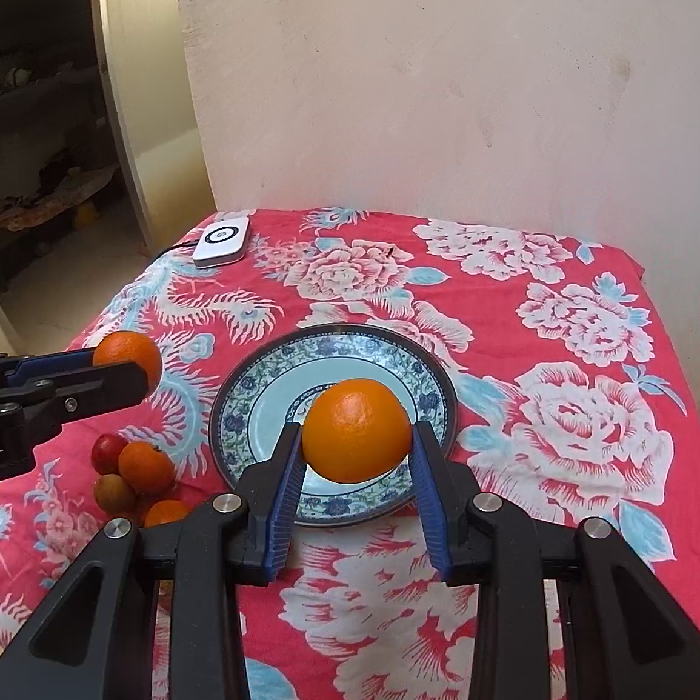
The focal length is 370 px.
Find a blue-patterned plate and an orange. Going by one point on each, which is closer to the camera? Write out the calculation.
Blue-patterned plate: at (276, 384), depth ≈ 24.6 cm
Orange: at (357, 431), depth ≈ 10.4 cm
Depths: 10.4 < 24.6
Closer to the camera: orange
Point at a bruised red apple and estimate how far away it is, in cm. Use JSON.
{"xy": [108, 447], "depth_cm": 18.5}
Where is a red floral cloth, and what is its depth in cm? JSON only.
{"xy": [579, 420], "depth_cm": 20.0}
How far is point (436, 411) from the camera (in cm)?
21.5
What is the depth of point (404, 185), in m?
0.41
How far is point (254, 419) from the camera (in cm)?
22.5
